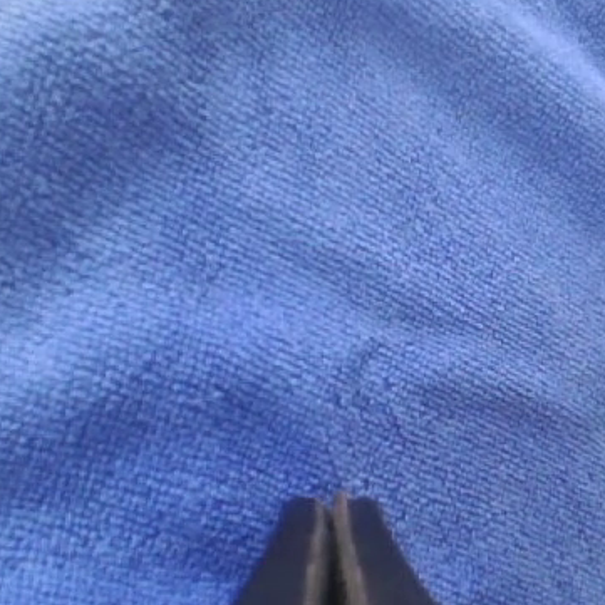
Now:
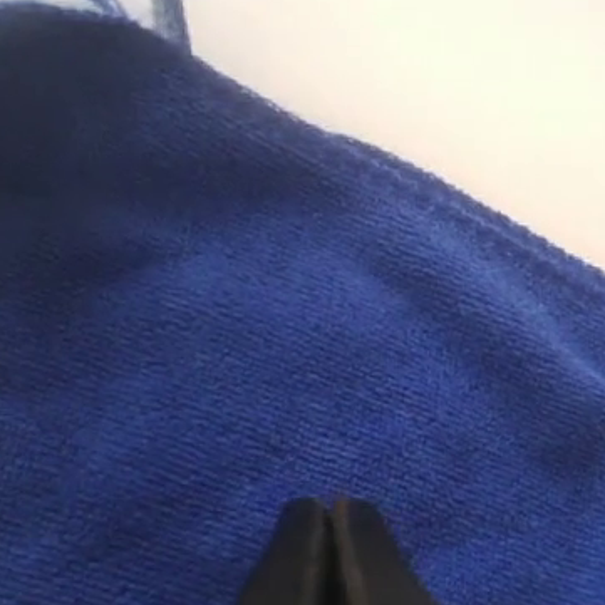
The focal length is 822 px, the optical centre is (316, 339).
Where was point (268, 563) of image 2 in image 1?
on the gripper
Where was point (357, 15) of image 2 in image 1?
out of view
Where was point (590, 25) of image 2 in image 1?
out of view
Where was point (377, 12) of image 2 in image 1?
out of view
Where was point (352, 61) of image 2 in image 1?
out of view
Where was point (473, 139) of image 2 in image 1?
out of view
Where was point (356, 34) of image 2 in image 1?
out of view
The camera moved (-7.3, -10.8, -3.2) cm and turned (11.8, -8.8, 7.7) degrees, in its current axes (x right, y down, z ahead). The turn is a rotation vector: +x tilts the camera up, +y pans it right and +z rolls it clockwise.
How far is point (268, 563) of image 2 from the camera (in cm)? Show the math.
Match in image 1: it moves with the camera, so can't triangulate
Depth by eye ≈ 9.6 cm
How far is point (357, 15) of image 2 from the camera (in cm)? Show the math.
Match in image 1: out of view, so can't triangulate
Depth by eye ≈ 19.2 cm
